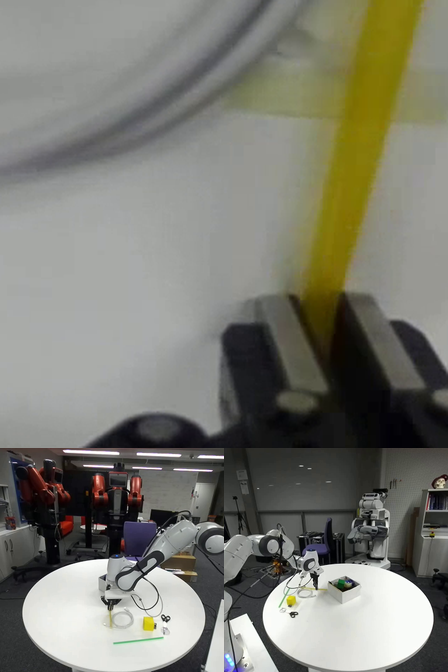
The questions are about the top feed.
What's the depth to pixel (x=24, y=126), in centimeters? I'd estimate 15.1cm.
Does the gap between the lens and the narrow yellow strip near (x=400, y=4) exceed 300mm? no
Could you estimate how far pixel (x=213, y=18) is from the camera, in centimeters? Roughly 14.9cm.
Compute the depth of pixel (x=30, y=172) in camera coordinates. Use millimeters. The depth is 153mm.
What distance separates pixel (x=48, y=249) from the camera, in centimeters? Estimated at 15.9cm.
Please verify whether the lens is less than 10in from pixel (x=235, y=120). yes
